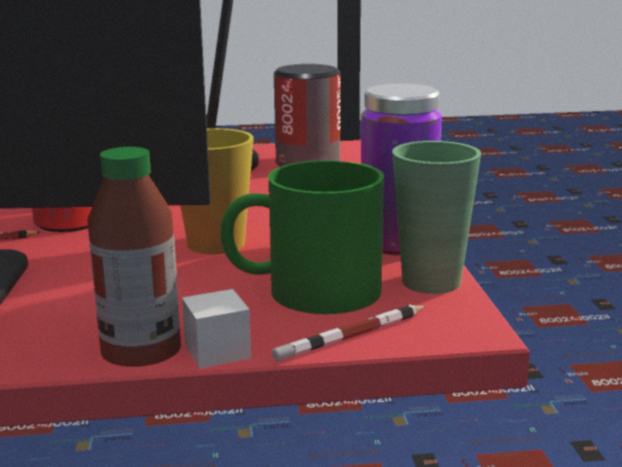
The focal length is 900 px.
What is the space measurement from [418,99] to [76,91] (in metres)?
0.264

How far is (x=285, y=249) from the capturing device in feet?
2.128

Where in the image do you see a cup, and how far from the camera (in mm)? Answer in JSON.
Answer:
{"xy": [433, 211], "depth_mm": 656}

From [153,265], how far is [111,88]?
14.3 centimetres

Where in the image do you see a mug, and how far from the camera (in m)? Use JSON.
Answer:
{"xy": [318, 235], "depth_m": 0.632}

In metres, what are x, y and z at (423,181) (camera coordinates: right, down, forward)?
(0.081, -0.038, 0.648)

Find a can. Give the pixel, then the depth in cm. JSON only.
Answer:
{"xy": [306, 113], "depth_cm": 97.2}

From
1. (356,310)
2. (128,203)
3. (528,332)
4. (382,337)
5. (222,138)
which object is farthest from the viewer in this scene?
(528,332)

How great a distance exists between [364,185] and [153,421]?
1.728 meters

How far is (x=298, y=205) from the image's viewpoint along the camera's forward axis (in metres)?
0.629

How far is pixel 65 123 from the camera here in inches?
24.94

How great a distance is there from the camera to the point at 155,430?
2240 millimetres

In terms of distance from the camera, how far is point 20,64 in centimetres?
61.9

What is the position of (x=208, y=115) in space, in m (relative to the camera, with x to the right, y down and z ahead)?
(-0.115, -0.132, 1.005)

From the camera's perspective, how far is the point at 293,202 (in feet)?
2.069

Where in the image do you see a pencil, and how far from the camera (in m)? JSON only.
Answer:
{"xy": [344, 333], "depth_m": 0.609}

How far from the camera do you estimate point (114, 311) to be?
570 millimetres

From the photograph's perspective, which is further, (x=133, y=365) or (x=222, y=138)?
(x=222, y=138)

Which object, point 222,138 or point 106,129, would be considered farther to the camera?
point 222,138

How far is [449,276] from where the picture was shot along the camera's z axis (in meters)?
0.681

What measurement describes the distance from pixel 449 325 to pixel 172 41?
0.907ft
